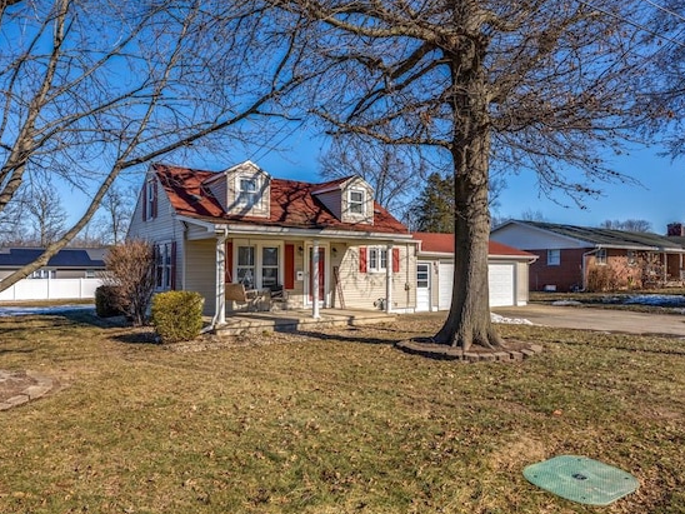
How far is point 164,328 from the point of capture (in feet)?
35.0

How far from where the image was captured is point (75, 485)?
380cm

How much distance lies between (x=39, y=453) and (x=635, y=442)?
564 centimetres

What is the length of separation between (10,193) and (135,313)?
23.0ft

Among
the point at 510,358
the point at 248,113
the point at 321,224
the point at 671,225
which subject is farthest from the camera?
the point at 671,225

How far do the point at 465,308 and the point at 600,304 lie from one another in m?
15.7

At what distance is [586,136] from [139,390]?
8.25 meters

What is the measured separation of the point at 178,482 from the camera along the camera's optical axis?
12.8 feet

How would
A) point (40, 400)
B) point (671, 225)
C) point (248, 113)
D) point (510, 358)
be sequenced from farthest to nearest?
point (671, 225) → point (510, 358) → point (248, 113) → point (40, 400)

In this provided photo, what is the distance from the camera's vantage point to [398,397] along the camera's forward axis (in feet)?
21.5

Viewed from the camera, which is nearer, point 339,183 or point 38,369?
point 38,369

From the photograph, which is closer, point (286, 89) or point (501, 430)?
point (501, 430)

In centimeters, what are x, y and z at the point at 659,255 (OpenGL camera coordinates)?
(2276, 9, -3640)

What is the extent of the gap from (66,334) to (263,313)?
17.1ft

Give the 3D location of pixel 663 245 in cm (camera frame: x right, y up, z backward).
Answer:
(2216, 78, -3505)

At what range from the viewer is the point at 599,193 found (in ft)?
28.9

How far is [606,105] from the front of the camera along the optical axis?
7.91 meters

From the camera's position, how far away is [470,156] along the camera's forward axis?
376 inches

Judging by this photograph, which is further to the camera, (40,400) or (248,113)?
(248,113)

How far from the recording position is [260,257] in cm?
1553

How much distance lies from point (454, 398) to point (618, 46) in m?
5.82

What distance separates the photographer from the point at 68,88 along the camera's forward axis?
6.84 metres

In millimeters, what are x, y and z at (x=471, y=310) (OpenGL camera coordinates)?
(2487, -1035, -9666)
